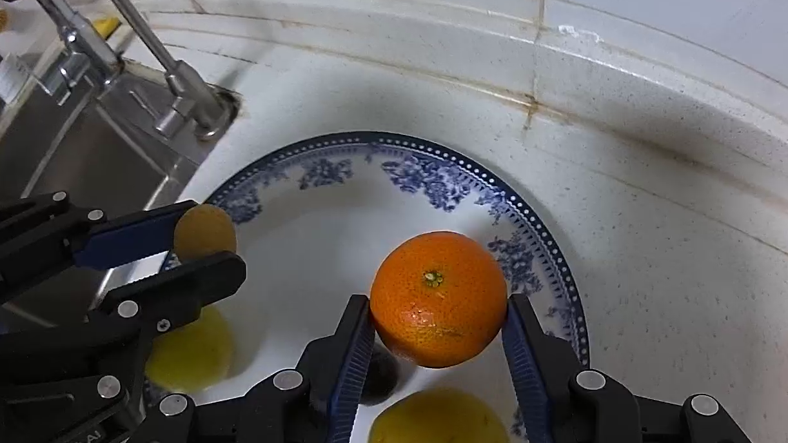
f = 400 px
### For a two-finger grasp, how wide is the big orange located at x=437, y=291?
0.038 m

### Guess how far the blue-patterned white plate is from the lens.
0.194 m

